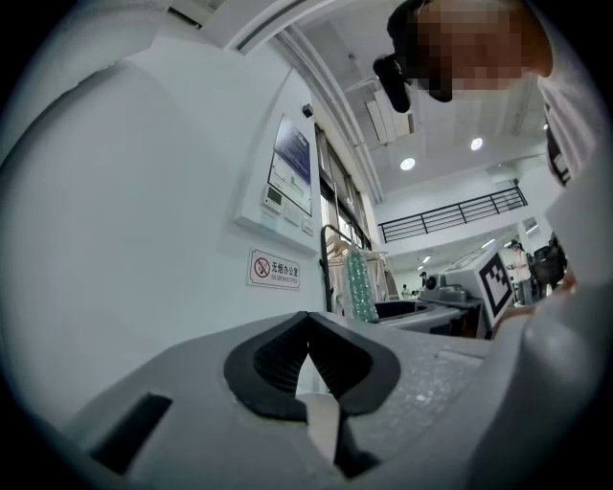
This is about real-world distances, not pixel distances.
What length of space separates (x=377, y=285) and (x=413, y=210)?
600.0 cm

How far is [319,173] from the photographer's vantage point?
1.850 m

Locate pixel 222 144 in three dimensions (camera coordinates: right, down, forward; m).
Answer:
(-0.296, -0.347, 0.411)

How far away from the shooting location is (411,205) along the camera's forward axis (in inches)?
205.23

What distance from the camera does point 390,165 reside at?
189.64 inches

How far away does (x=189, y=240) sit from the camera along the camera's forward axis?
29.4 cm

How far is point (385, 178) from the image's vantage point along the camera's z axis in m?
5.399

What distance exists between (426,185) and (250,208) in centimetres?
739.6

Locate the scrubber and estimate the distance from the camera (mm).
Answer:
(360, 284), 117 mm

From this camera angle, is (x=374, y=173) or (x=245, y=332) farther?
(x=374, y=173)

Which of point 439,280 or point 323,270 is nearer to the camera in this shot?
point 439,280

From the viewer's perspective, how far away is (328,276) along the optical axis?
28.48 inches

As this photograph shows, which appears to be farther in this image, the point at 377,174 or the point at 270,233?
the point at 377,174

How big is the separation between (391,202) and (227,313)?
22.984 feet

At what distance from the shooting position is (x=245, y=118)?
0.522 m

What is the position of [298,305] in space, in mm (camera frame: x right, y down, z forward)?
(-33, 260, 559)

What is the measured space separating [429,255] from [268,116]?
7.127 m

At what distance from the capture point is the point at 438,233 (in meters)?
4.457
